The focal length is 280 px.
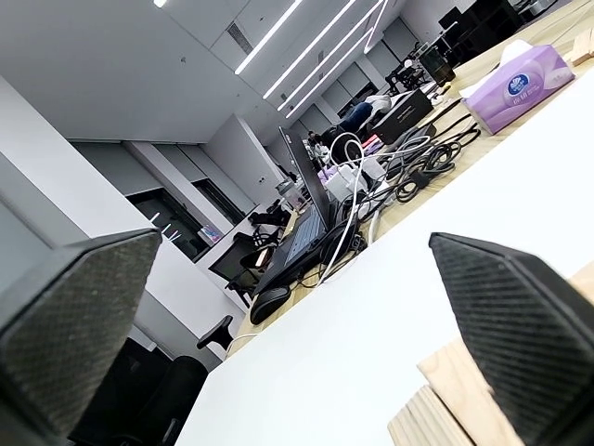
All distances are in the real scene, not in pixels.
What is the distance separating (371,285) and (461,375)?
0.195m

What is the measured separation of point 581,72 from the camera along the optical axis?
0.392 meters

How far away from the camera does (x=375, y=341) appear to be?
27.4 cm

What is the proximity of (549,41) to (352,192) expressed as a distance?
0.539 metres

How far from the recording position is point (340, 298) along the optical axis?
0.401 meters

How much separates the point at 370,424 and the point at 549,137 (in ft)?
1.172

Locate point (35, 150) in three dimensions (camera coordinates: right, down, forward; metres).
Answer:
(-1.274, -0.391, 1.371)

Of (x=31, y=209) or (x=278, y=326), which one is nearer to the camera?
(x=278, y=326)

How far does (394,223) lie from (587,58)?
1.226ft

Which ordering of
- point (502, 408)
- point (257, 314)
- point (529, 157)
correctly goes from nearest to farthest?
point (502, 408), point (529, 157), point (257, 314)

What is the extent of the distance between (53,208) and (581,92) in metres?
1.764

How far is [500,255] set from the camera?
6.1cm

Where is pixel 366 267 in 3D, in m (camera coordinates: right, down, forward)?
(0.107, 0.056, 0.417)

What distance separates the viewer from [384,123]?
3.541ft

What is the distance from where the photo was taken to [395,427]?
179 millimetres

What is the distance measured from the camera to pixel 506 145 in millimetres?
377

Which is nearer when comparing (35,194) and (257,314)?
(257,314)

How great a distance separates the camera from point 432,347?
219 millimetres

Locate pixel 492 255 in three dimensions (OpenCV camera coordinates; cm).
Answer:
(4.4, 0.6, 6.2)

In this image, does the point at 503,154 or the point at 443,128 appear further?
the point at 443,128

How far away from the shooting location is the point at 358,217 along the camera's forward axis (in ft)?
1.950

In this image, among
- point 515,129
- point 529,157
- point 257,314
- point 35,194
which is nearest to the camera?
point 529,157

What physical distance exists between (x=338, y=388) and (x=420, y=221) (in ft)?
0.814
